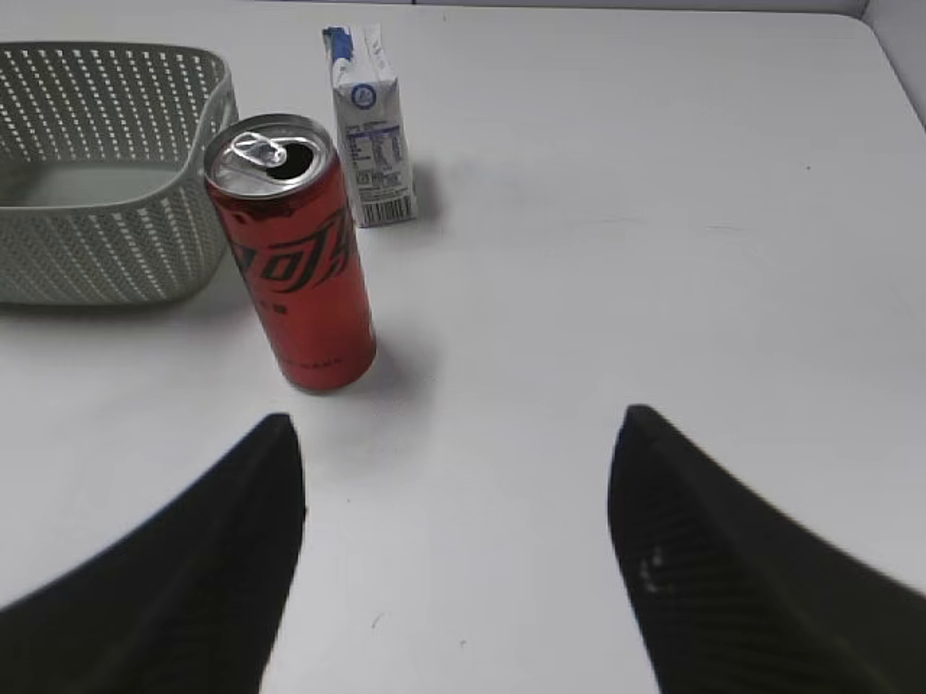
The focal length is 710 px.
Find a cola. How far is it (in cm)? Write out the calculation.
Location: (295, 268)
Edge pixels: (237, 266), (356, 239)
Span in the image = √((356 - 237)² + (266 - 239)²) = 122 px
True span ≈ 5.3 cm
Depth = focal length · true span / span in the image = 710 · 5.3 / 122 = 30.8 cm
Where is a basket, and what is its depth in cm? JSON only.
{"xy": [116, 232], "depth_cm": 35.8}
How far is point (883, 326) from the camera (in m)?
0.392
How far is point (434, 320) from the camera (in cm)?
41.0
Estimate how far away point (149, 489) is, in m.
0.349
